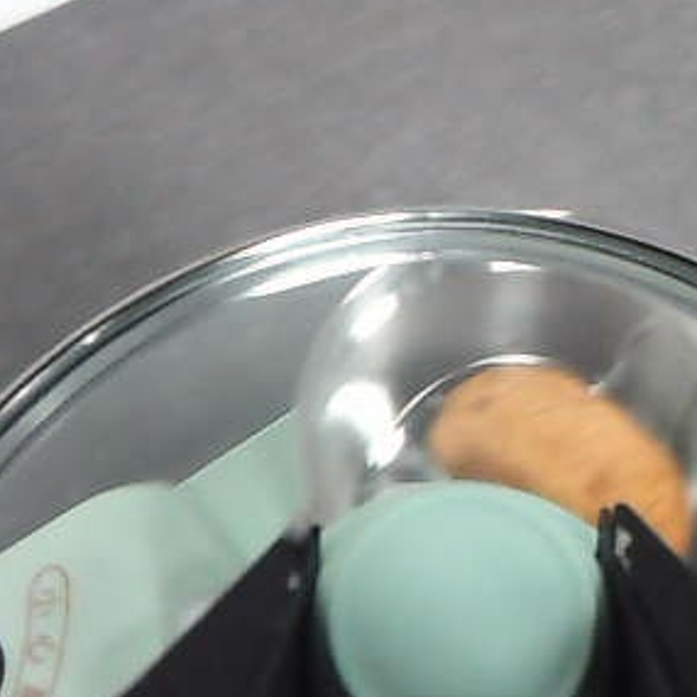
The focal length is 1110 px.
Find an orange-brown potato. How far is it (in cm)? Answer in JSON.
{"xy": [563, 456], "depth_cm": 17.5}
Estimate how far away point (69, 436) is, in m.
0.16
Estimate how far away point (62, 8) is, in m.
0.63
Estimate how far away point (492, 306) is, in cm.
17.8
